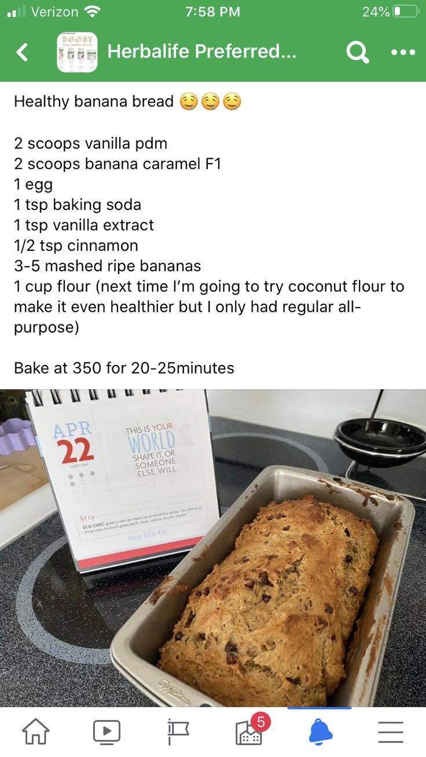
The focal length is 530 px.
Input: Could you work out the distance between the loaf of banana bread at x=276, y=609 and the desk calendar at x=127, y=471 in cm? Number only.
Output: 16.1
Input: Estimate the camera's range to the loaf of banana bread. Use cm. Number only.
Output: 36.1
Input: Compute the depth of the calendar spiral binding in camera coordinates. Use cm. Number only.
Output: 41.7
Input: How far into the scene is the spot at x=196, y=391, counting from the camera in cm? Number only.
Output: 43.9
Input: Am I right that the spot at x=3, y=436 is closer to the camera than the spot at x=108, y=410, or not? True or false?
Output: false
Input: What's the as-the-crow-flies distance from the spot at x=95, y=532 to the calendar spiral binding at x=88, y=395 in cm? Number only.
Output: 12.0
